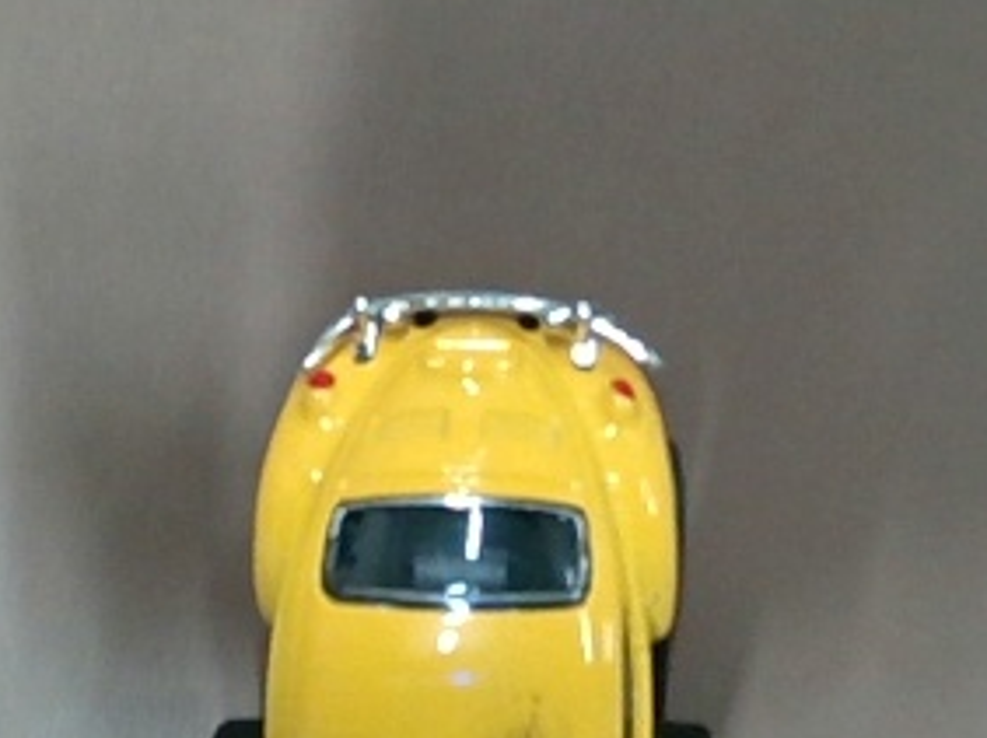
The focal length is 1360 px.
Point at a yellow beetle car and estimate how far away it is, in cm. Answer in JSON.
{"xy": [467, 519], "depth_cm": 12.9}
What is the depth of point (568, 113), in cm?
15.5
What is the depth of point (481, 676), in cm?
12.7
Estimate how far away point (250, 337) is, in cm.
15.5
